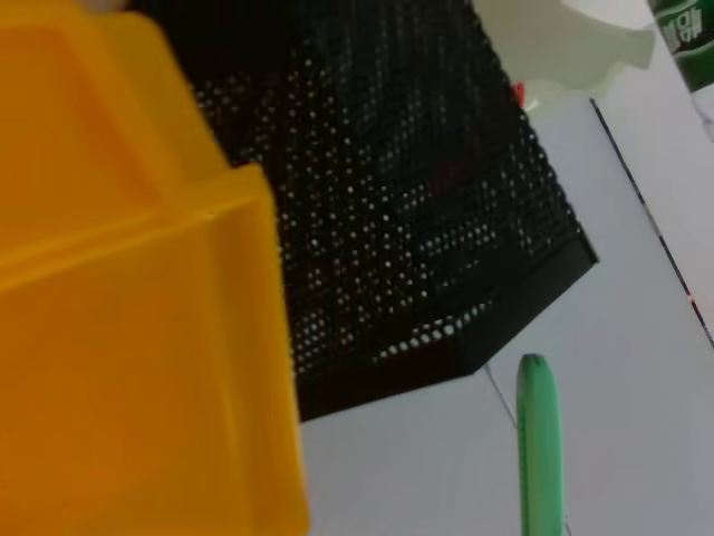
camera to the point at (209, 143) longer than camera to the point at (289, 92)? True or false? -> false
The point at (557, 265) and the point at (414, 434): which of them is farther from the lens? -> the point at (414, 434)
I need to know if the point at (649, 517) is closer than 94 centimeters to the camera. True or false? -> true
